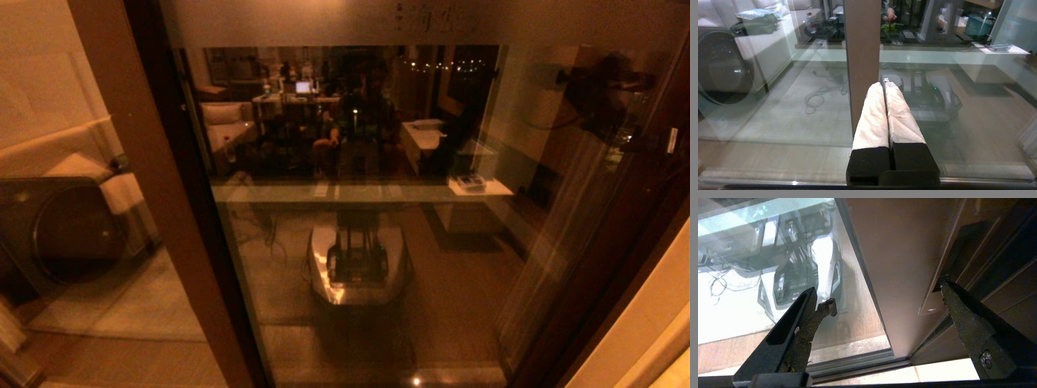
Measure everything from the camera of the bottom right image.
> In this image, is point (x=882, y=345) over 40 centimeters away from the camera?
Yes
